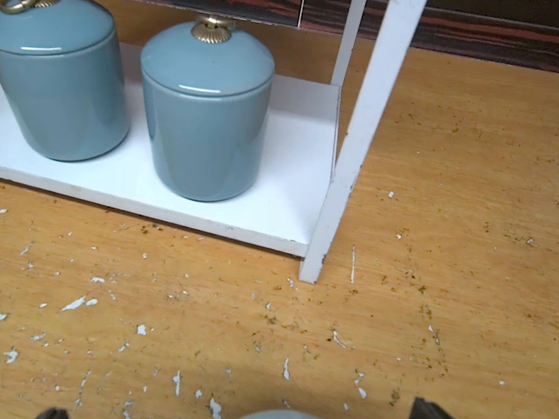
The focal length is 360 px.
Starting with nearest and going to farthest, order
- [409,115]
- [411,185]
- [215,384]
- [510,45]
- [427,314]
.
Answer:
[215,384] < [427,314] < [411,185] < [409,115] < [510,45]

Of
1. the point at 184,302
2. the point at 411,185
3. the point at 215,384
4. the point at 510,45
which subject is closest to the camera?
the point at 215,384

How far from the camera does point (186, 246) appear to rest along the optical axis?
256 mm

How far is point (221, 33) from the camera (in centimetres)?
19.6

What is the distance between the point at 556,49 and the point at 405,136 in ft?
1.123

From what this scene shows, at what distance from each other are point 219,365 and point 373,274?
0.416 ft

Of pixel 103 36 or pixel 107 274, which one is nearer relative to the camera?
pixel 103 36

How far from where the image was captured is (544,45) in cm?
57.2

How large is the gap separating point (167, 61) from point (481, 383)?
0.250m

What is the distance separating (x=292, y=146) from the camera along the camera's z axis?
29.3 centimetres

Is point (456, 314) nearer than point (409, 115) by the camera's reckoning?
Yes

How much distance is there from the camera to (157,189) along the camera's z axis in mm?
238

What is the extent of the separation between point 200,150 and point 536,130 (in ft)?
1.336

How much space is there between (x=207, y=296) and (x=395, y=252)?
146 mm

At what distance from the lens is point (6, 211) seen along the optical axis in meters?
0.246

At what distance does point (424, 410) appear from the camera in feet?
0.324

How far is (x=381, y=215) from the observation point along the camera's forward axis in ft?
1.022

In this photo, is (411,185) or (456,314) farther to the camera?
(411,185)

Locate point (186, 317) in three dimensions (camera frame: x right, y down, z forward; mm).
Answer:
(-60, 64, 220)

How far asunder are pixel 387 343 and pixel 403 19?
0.568ft

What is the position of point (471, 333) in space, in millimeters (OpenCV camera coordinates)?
(122, 76, 253)

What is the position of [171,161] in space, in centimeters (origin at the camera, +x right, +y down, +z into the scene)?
(-6.7, -2.7, 21.4)

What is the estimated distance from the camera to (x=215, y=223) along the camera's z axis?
0.757 feet
